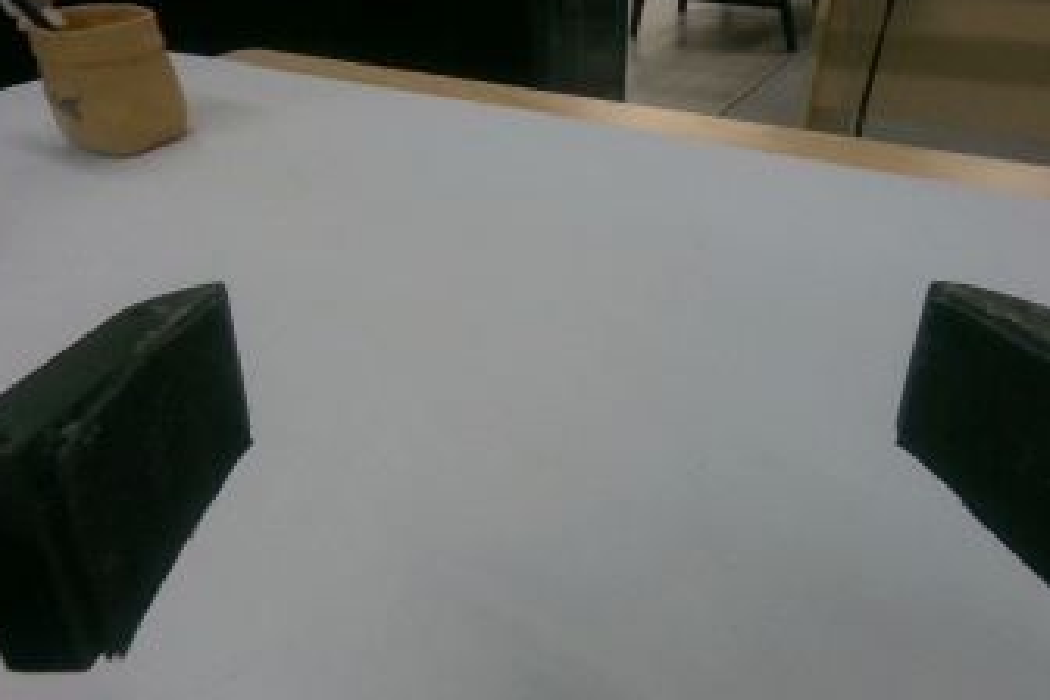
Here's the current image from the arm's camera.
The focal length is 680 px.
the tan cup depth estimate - 399mm
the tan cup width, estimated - 73mm
